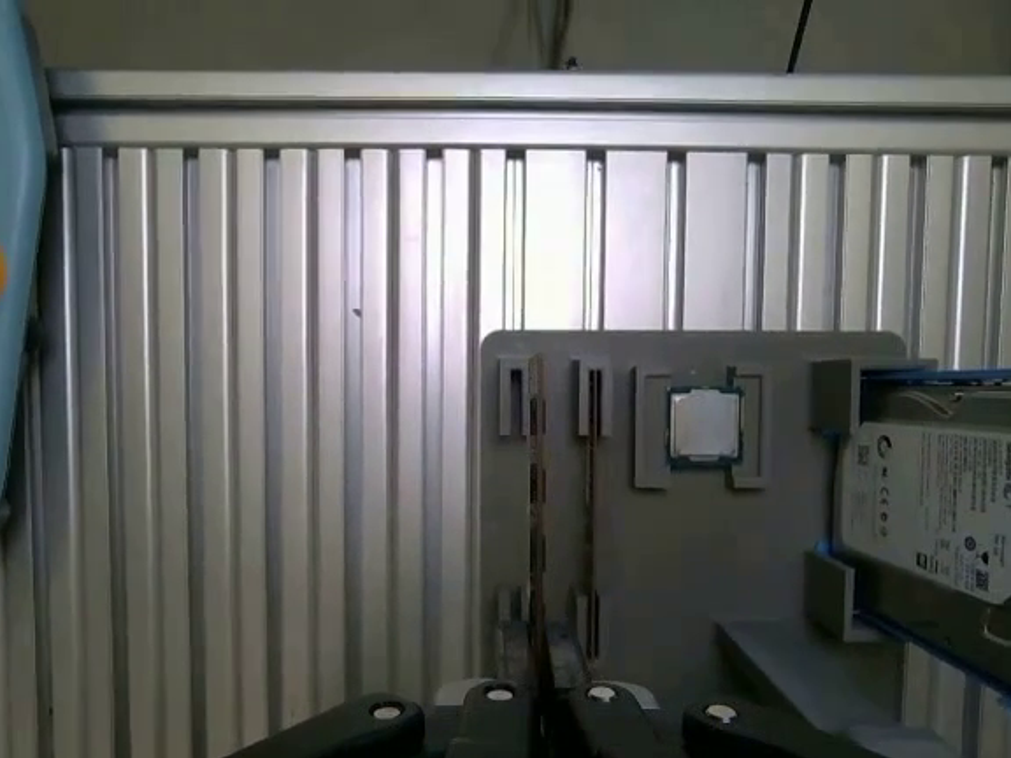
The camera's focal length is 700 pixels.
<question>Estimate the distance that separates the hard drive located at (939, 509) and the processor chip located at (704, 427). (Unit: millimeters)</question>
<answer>99 millimeters</answer>
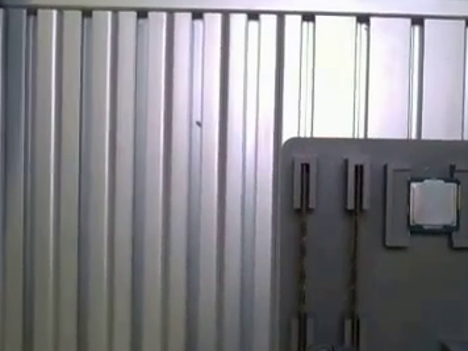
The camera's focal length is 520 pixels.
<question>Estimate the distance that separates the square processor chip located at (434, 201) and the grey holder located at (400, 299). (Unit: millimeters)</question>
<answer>73 millimeters</answer>
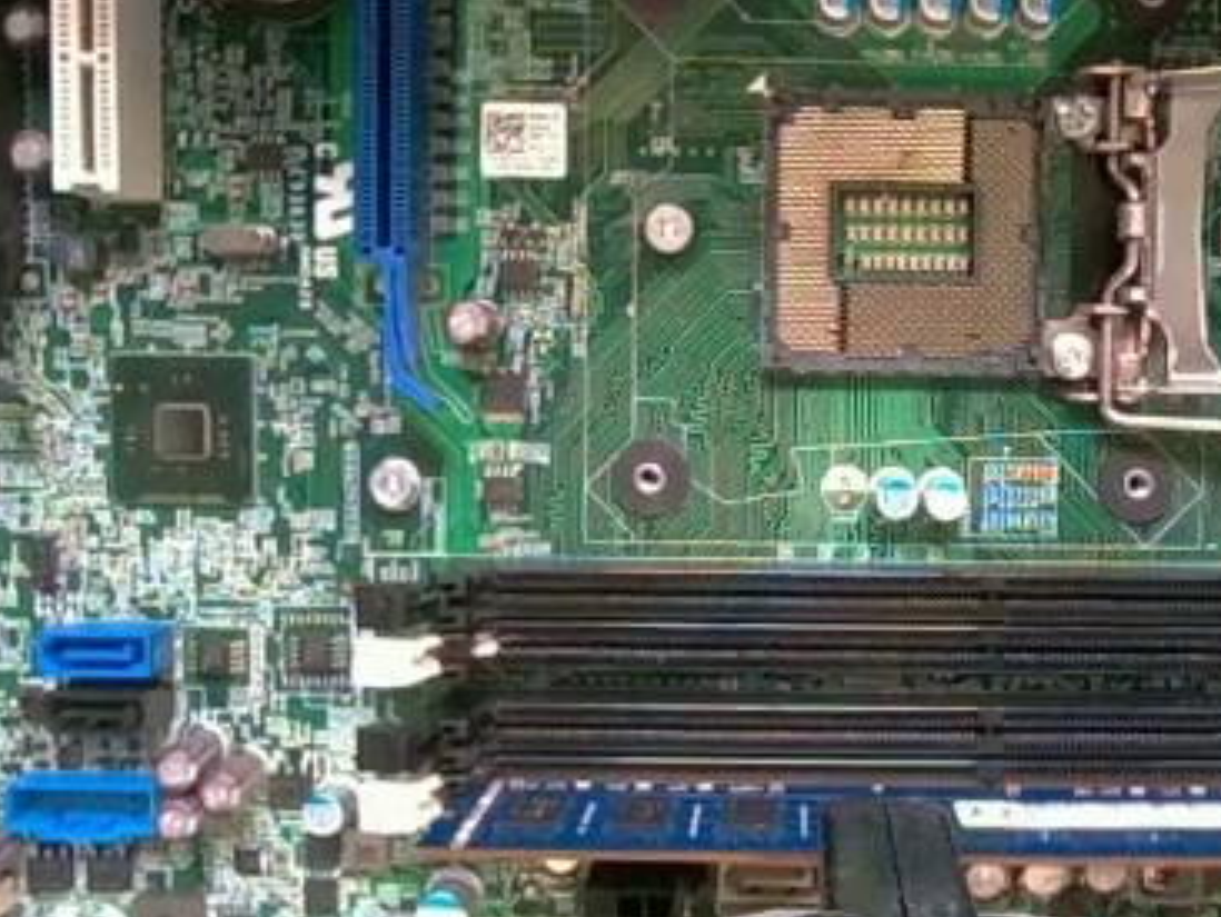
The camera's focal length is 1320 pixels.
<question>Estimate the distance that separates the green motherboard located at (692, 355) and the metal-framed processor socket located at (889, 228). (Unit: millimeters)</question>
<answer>35 millimeters</answer>
